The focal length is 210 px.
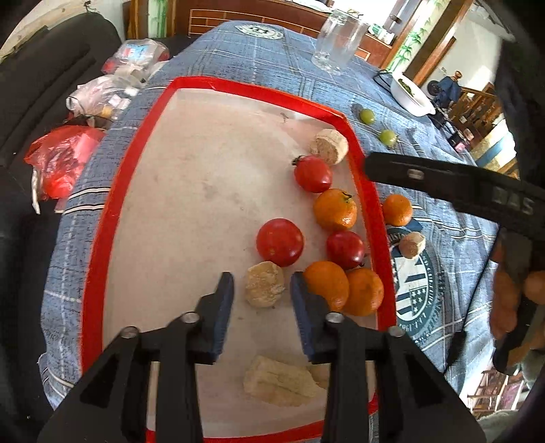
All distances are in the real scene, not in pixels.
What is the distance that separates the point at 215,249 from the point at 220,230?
0.015m

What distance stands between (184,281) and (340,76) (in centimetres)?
46.7

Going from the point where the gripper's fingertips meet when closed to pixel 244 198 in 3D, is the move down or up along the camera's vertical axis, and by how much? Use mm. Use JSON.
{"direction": "up", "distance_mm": 54}

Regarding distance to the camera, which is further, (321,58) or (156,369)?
(321,58)

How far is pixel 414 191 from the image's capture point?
23.3 centimetres

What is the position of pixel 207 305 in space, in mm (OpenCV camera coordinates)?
(-25, 37, 88)

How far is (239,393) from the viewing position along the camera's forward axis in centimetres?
10.3

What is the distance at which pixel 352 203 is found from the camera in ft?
0.505

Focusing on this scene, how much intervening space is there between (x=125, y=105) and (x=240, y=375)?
0.716m

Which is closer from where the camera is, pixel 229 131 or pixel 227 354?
pixel 227 354

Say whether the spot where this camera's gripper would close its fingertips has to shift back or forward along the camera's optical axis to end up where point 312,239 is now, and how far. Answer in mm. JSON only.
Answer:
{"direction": "forward", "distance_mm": 34}

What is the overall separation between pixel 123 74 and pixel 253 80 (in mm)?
706

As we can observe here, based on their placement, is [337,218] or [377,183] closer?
[337,218]

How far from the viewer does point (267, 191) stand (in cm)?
17.2

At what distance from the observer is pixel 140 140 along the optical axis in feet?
0.445

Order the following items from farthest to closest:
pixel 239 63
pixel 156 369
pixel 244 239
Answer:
pixel 239 63 > pixel 244 239 > pixel 156 369

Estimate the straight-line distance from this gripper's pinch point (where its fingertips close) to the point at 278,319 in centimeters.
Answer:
3.2

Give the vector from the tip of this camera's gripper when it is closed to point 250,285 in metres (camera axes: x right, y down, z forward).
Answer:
(-0.006, 0.001, -0.011)

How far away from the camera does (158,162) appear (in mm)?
154

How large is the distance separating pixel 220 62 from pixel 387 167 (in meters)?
0.295

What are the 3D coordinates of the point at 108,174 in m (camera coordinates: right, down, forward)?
(-0.126, -0.040, 0.135)

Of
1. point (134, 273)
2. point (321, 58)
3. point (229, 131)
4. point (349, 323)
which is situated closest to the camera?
point (349, 323)

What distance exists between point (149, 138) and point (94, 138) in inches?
17.36

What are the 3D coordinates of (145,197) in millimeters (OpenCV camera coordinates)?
(-88, -20, 140)

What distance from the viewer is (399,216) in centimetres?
17.9

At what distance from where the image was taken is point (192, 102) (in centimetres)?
18.6

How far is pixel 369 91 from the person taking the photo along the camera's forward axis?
1.165 feet
